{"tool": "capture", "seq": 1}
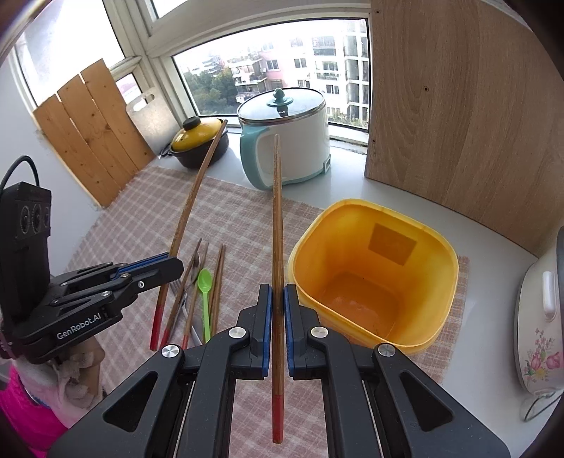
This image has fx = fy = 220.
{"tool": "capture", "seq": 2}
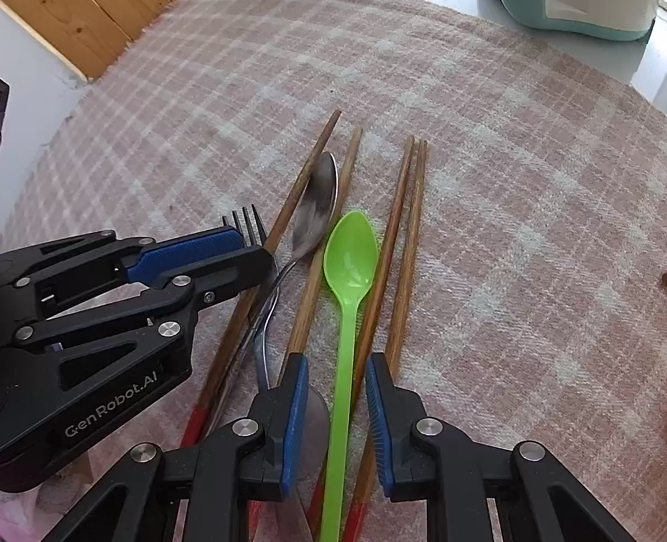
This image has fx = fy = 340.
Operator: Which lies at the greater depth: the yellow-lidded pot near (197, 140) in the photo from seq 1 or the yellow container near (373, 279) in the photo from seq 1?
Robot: yellow-lidded pot
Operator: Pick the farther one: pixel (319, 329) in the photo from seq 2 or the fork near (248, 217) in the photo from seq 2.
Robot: fork near (248, 217) in the photo from seq 2
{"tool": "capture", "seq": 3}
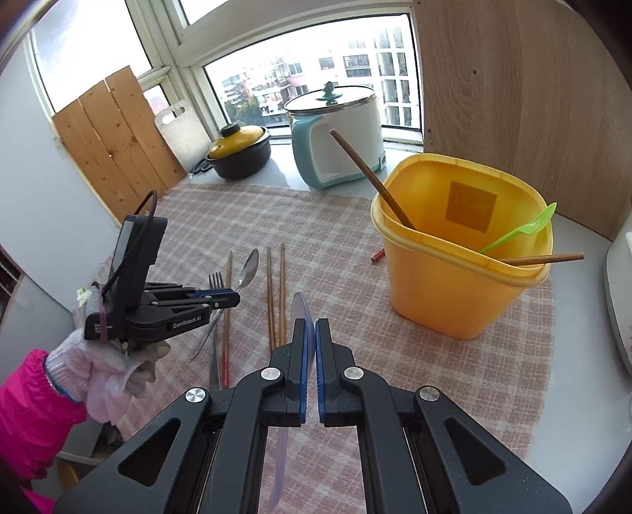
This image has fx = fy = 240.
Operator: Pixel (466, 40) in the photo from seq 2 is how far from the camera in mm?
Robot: 178
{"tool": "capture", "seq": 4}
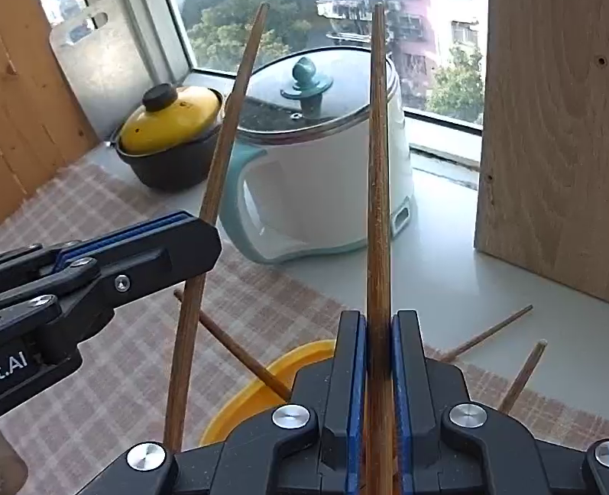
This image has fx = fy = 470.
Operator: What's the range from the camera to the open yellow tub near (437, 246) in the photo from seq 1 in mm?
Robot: 163
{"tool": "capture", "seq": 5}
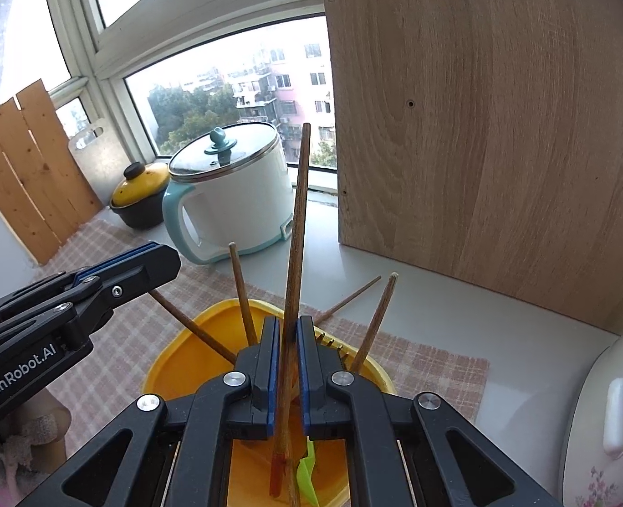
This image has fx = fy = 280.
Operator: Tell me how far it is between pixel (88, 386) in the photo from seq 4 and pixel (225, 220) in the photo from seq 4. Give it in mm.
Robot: 228
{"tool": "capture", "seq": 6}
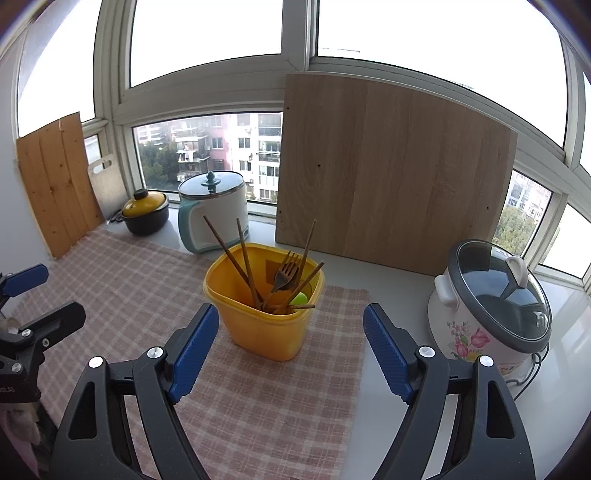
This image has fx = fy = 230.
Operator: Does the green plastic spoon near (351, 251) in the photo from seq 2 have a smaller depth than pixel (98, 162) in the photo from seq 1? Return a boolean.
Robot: true
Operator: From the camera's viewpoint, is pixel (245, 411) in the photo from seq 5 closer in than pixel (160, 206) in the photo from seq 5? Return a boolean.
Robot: true
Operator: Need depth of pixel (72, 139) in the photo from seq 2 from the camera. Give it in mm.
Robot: 326
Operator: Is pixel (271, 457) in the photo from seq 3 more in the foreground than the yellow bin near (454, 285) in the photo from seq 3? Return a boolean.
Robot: false
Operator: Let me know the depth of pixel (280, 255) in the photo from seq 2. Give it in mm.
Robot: 171
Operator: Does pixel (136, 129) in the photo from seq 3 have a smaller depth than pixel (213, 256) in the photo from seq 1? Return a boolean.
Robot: false
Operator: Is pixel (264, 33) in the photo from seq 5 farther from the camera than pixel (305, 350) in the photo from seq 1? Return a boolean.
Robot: true
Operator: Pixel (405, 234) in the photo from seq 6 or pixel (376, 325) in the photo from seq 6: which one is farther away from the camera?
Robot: pixel (405, 234) in the photo from seq 6
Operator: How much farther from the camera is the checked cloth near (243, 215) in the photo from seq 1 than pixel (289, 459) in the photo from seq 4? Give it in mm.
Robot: 328
